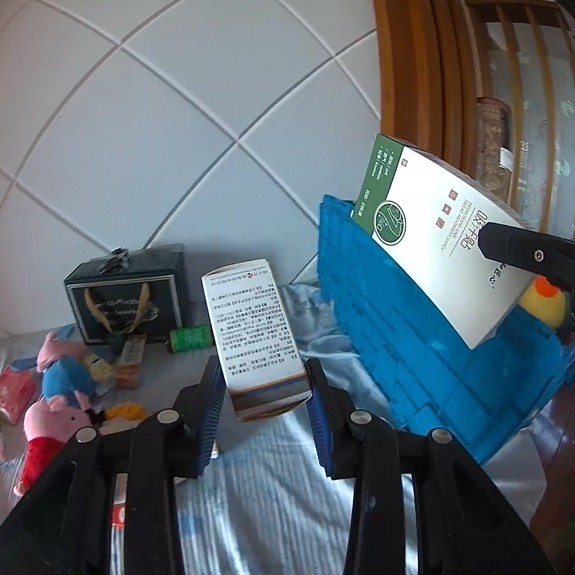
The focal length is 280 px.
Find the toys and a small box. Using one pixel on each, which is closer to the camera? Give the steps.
Toys: at (56, 404), depth ~ 29.3 cm
Small box: at (256, 337), depth ~ 10.1 cm
Comparison: 10.1 < 29.3
Closer to the camera: small box
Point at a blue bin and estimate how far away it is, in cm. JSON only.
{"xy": [407, 350], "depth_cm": 30.4}
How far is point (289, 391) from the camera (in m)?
0.094
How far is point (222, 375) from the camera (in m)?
0.102
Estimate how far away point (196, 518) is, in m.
0.266
